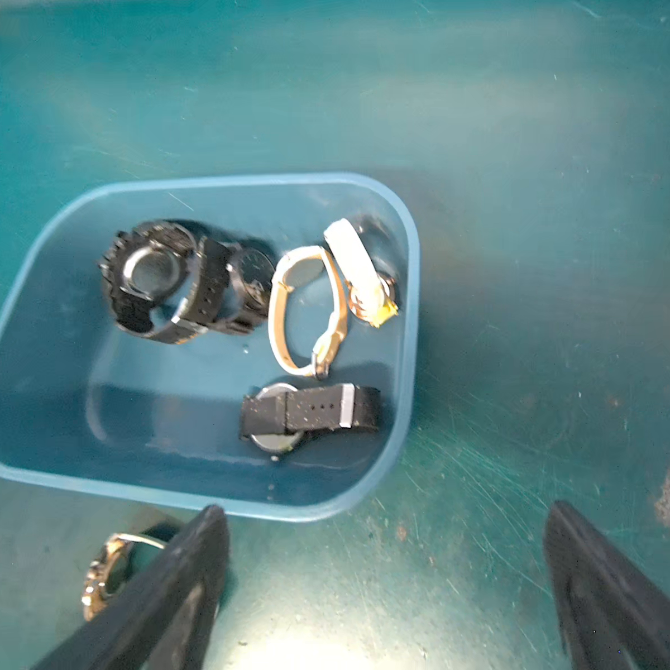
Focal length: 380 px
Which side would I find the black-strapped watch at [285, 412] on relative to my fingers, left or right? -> Left, I think.
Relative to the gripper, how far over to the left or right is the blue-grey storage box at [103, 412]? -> Maybe 189 mm to the left.
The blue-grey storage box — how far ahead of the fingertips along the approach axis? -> Estimated 142 mm.
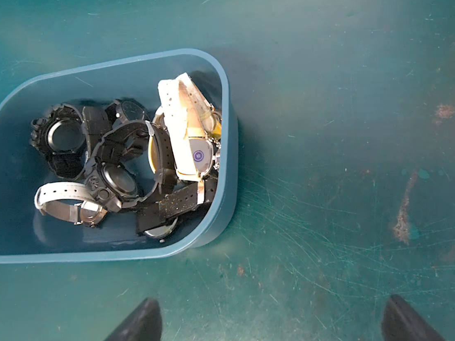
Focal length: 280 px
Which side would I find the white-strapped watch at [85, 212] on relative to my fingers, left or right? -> Left, I think.
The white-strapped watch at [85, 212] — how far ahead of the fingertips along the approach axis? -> Estimated 153 mm.
